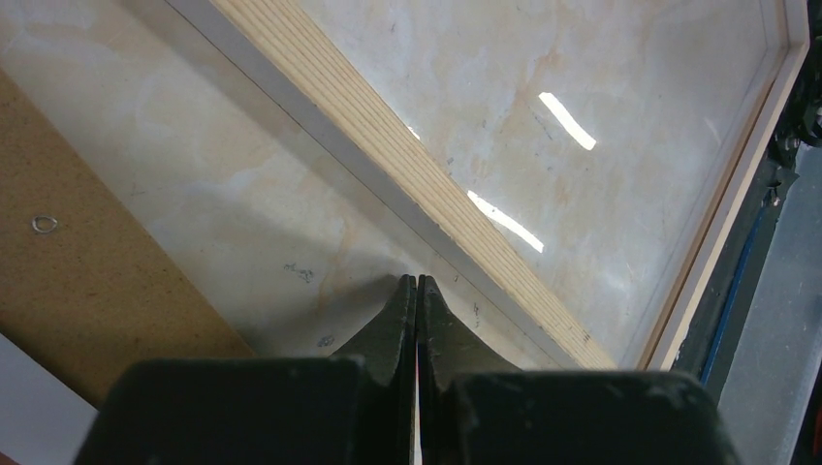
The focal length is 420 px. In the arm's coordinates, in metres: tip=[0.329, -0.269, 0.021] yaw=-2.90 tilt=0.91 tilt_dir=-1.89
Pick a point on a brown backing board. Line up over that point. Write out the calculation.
Brown backing board: pixel (104, 309)
Going straight down, the gripper lands at: (411, 284)
Offset right in the picture ≈ -0.090 m
Offset up in the picture ≈ 0.009 m, ignoring height (the point only appears below the landing spot because of the viewpoint)
Picture right, in the arm's axes = (cos(yaw), sin(yaw)) = (cos(-2.90), sin(-2.90)) = (-0.971, -0.239)
Picture up, in the arm's axes = (-sin(yaw), cos(yaw)) = (0.239, -0.971)
Move = offset right × picture right + offset up × picture up = -0.090 × (-0.971, -0.239) + 0.009 × (0.239, -0.971) = (0.090, 0.013) m
Target = tip + move = (0.329, -0.269) + (0.090, 0.013) = (0.419, -0.256) m
Distance to move = √(0.090² + 0.013²) = 0.091 m
Lined up to begin with (within 0.02 m)? 0.091 ≥ 0.02, so no
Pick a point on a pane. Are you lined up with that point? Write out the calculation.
Pane: pixel (566, 101)
Going straight down, the gripper lands at: (411, 284)
Offset right in the picture ≈ 0.086 m
Offset up in the picture ≈ 0.074 m
Picture right, in the arm's axes = (cos(yaw), sin(yaw)) = (cos(-2.90), sin(-2.90)) = (-0.971, -0.239)
Picture up, in the arm's axes = (-sin(yaw), cos(yaw)) = (0.239, -0.971)
Move = offset right × picture right + offset up × picture up = 0.086 × (-0.971, -0.239) + 0.074 × (0.239, -0.971) = (-0.066, -0.092) m
Target = tip + move = (0.329, -0.269) + (-0.066, -0.092) = (0.263, -0.361) m
Distance to move = √((-0.066)² + (-0.092)²) = 0.113 m
Lined up (within 0.02 m)? 0.113 ≥ 0.02, so no
